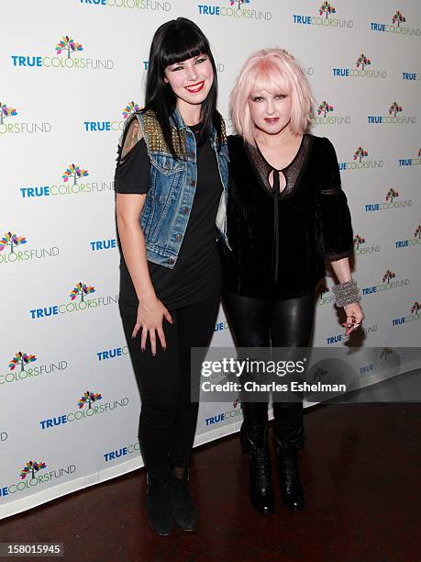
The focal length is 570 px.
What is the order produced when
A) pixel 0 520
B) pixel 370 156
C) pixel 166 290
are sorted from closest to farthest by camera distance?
pixel 166 290
pixel 0 520
pixel 370 156

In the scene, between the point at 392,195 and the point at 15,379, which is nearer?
the point at 15,379

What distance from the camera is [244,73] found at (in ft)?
6.19

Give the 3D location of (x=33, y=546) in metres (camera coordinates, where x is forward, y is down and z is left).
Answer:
(2.02, 0.95, 0.63)

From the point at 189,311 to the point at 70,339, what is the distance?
56 cm

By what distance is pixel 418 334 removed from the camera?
3.36 m

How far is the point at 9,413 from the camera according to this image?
213 cm

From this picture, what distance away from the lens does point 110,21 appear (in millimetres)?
2016

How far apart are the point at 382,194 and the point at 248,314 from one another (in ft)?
4.31

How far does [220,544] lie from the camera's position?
2018mm

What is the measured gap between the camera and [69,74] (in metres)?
1.97

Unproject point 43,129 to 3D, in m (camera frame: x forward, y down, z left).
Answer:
(1.97, -0.52, 0.58)

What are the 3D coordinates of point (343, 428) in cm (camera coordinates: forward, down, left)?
(274, 71, -64)

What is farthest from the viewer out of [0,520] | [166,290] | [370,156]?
[370,156]

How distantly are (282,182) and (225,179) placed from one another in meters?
0.20

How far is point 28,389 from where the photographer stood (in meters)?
2.16

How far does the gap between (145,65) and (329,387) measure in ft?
6.11

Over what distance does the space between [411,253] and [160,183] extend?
1.94 metres

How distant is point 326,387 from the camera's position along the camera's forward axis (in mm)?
3016

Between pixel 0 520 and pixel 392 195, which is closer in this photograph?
pixel 0 520

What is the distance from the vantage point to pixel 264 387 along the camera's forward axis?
222cm

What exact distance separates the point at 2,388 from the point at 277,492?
1.14 m

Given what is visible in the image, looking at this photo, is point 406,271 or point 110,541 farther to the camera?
point 406,271
